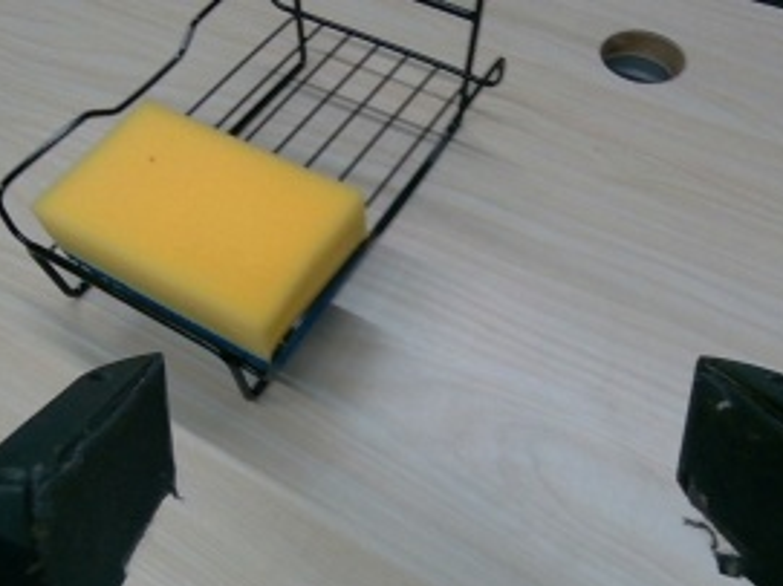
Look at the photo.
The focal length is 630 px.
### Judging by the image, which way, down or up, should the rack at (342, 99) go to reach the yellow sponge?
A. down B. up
A

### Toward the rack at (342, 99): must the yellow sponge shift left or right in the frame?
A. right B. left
A

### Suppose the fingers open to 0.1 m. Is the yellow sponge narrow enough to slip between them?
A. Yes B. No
A

